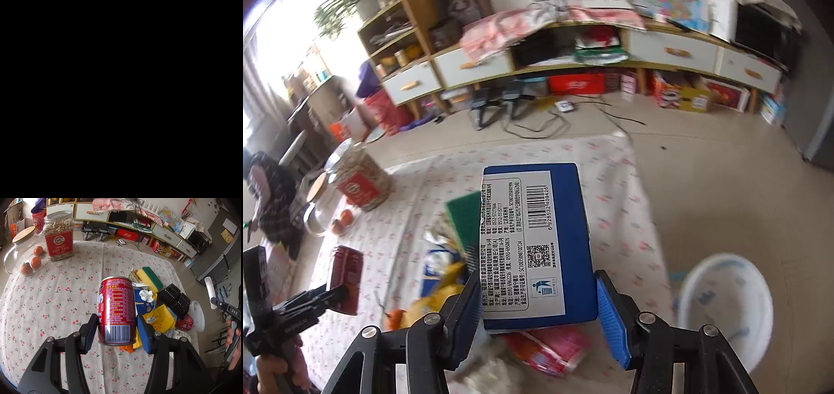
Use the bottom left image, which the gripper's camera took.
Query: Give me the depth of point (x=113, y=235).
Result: I'd estimate 99.2 centimeters.
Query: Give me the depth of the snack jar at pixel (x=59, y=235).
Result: I'd estimate 17.5 centimeters.
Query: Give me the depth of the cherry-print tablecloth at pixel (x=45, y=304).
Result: I'd estimate 17.4 centimeters.
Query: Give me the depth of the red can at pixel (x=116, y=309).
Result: I'd estimate 10.3 centimeters.
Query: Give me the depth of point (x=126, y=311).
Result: I'd estimate 10.4 centimeters.
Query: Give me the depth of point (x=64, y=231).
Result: I'd estimate 17.4 centimeters.
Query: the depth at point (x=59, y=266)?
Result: Approximately 23.4 centimeters.
